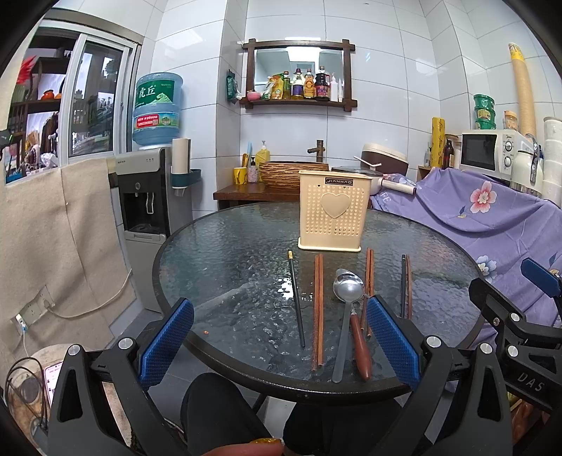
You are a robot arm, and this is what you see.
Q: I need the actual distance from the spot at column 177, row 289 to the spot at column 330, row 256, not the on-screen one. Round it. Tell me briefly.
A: Somewhere around 11 inches.
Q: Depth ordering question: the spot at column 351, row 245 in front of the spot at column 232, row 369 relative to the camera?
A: No
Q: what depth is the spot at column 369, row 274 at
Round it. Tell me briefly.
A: Its depth is about 14 inches.
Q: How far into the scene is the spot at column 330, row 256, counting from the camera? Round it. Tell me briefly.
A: It's roughly 16 inches from the lens.
